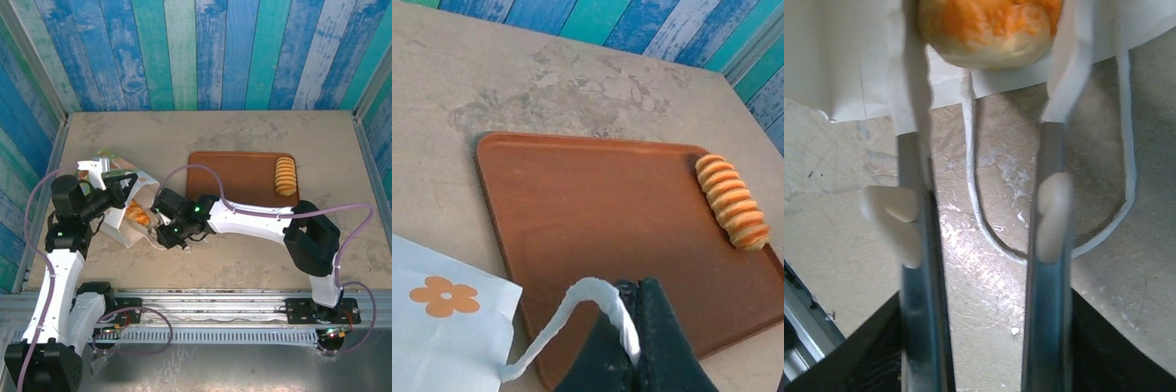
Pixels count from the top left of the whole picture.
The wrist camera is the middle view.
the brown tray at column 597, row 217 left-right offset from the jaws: Left 4 centimetres.
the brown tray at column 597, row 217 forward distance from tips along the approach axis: 31 centimetres.
